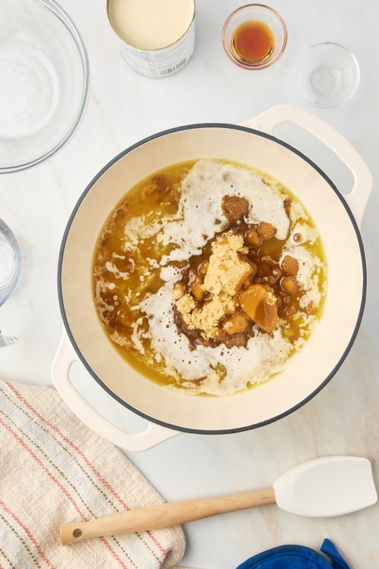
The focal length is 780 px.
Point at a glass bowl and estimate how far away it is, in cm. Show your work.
Position in the image: (260, 17)
Edge pixels: (224, 24), (286, 42)
Size in the image = √((286 - 224)² + (42 - 24)²) = 65 px
Physical size ≈ 5.9 cm
Distance = focal length · physical size / size in the image = 780 · 5.9 / 65 = 70.8 cm
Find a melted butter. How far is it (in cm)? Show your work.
Position in the image: (151, 273)
Edge pixels: (121, 355), (228, 163)
Size in the image = √((228 - 121)² + (355 - 163)²) = 220 px
Physical size ≈ 20.1 cm
Distance = focal length · physical size / size in the image = 780 · 20.1 / 220 = 71.3 cm
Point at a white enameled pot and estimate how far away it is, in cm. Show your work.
Position in the image: (312, 352)
Edge pixels: (90, 425), (339, 134)
Size in the image = √((339 - 90)² + (425 - 134)²) = 383 px
Physical size ≈ 33.7 cm
Distance = focal length · physical size / size in the image = 780 · 33.7 / 383 = 68.6 cm
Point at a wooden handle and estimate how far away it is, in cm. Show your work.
Position in the image: (162, 516)
Edge pixels: (59, 536), (274, 495)
Size in the image = √((274 - 59)² + (536 - 495)²) = 219 px
Physical size ≈ 20.1 cm
Distance = focal length · physical size / size in the image = 780 · 20.1 / 219 = 71.6 cm
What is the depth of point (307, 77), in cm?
72.3
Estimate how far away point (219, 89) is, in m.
0.71
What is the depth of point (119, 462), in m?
0.73
